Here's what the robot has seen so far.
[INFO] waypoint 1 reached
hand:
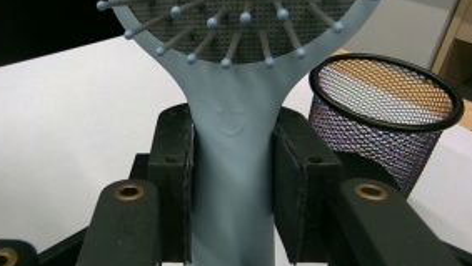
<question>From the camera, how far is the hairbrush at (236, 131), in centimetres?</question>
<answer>~8.9 centimeters</answer>
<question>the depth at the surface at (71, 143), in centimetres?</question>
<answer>~31.8 centimeters</answer>
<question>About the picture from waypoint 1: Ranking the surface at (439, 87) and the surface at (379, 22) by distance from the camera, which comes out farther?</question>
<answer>the surface at (379, 22)</answer>
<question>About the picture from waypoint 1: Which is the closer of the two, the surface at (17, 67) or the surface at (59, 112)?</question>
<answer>the surface at (59, 112)</answer>
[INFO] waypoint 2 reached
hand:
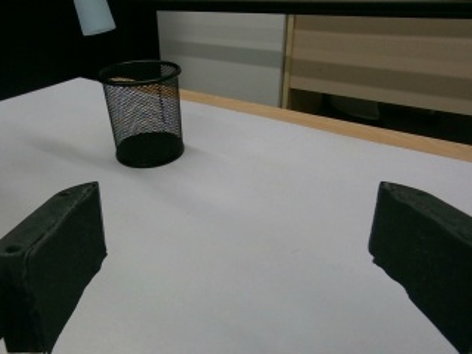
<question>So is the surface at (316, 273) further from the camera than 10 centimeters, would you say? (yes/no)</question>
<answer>yes</answer>
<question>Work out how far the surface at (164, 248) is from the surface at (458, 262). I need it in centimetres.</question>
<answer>~20.7 centimeters</answer>
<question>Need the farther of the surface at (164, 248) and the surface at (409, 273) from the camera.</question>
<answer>the surface at (164, 248)</answer>
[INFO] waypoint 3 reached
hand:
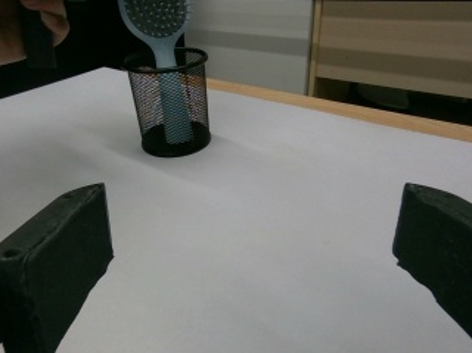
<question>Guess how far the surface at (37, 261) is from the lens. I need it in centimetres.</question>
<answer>~5.9 centimeters</answer>
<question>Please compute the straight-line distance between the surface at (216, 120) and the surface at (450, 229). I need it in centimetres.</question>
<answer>~36.8 centimeters</answer>
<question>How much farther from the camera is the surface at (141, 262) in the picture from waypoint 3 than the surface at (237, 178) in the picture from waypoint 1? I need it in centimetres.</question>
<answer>13.7 centimeters</answer>
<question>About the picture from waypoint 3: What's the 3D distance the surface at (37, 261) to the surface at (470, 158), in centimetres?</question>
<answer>~38.2 centimeters</answer>
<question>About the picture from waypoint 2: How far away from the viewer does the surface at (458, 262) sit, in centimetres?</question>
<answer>~7.4 centimeters</answer>
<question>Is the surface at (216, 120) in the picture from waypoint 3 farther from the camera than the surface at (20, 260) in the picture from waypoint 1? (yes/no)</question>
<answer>yes</answer>
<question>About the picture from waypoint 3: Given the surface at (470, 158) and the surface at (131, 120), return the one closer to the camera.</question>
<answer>the surface at (470, 158)</answer>
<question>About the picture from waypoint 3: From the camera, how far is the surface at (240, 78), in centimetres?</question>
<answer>~170.6 centimeters</answer>
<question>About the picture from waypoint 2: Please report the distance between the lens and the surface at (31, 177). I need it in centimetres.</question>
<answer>~33.2 centimeters</answer>
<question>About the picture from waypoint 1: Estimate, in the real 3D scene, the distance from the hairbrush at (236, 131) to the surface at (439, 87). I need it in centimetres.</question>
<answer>~20.4 centimeters</answer>
